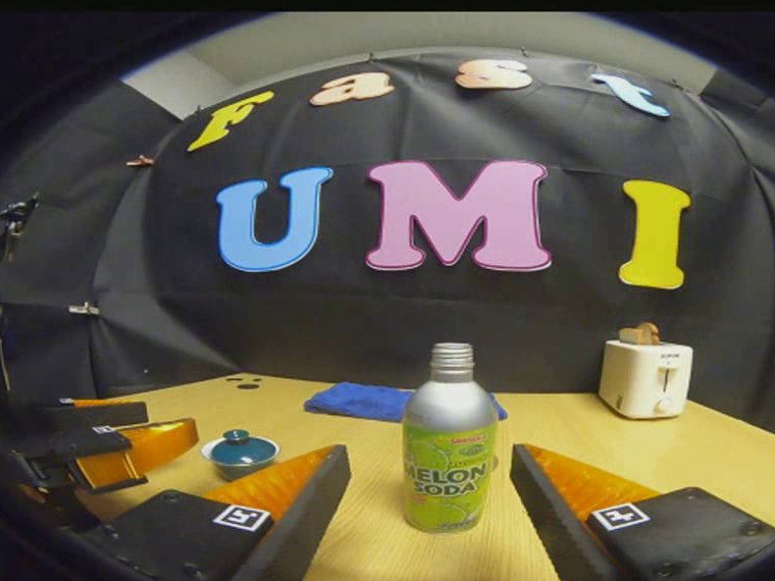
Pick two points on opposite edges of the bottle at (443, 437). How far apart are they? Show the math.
True size ≈ 6.2 cm
Endpoints: (403, 437), (495, 437)
Apparent size = 495 - 403 = 92 px
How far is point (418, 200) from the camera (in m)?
0.610
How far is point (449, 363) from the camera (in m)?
0.204
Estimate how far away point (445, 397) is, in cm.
20.0
